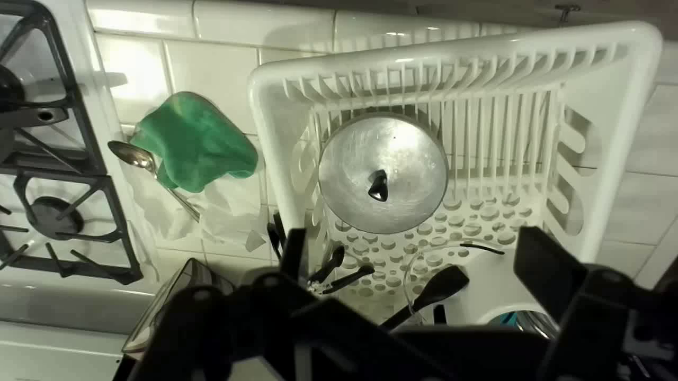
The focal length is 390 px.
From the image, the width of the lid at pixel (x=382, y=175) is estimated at 0.151m.
